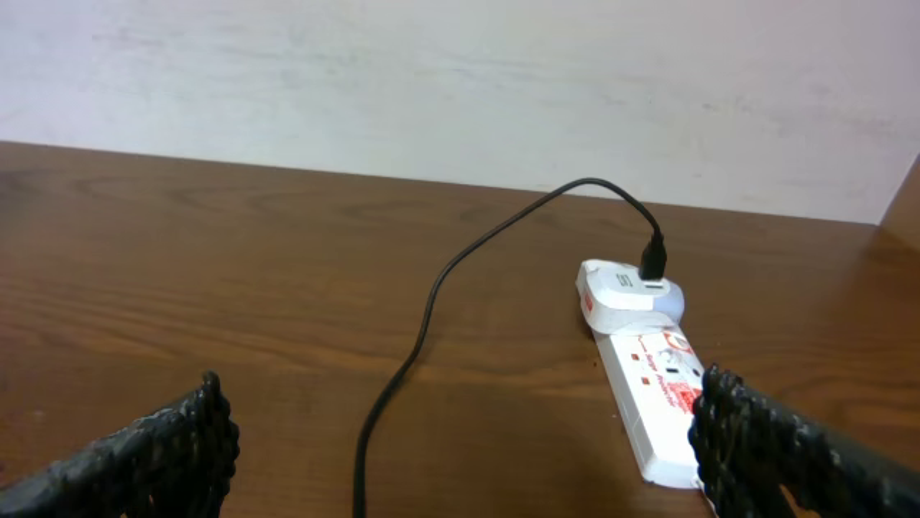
- real length of the white adapter at pixel column 630, row 307: 15.6 centimeters
- the white adapter at pixel column 630, row 307 width (real): 6.2 centimeters
- depth of the black plug at pixel column 653, row 253: 33.9 centimeters
